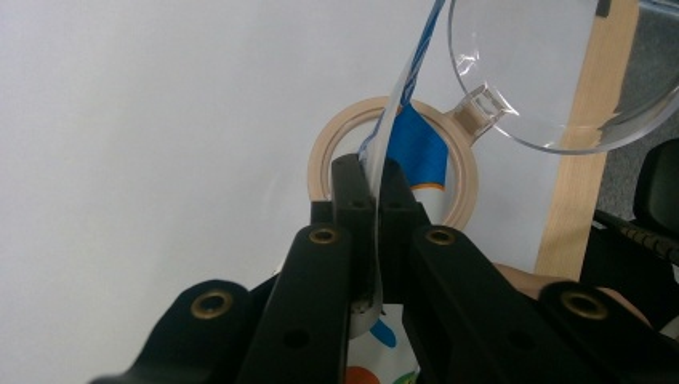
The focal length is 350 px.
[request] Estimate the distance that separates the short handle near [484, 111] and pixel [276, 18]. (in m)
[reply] 0.199 m
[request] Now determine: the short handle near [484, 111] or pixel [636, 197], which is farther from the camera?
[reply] Pixel [636, 197]
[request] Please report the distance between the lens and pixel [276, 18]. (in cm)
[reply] 27.6 cm
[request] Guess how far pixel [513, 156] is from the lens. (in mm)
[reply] 261 mm
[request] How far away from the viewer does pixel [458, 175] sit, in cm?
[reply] 16.2 cm
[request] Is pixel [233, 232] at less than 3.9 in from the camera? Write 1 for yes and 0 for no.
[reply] 0
